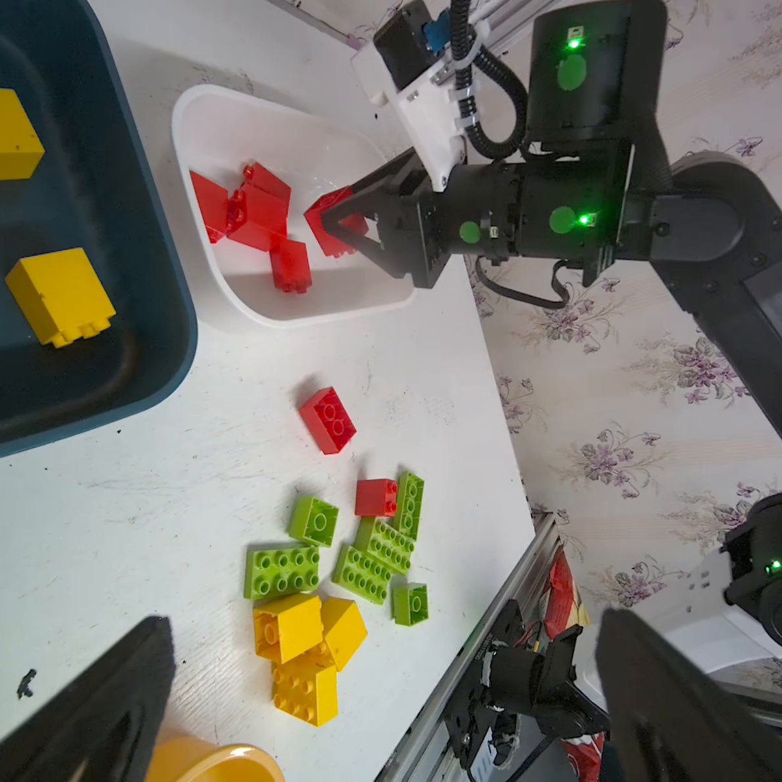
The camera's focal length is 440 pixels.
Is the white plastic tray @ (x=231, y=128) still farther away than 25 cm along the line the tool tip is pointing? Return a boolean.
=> true
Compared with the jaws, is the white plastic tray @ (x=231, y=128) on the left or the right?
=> left
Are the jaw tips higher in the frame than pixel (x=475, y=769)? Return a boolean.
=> true
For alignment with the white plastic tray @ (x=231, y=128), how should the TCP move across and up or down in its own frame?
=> left 12.5 cm, then up 10.1 cm
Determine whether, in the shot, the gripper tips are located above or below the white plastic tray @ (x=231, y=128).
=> below
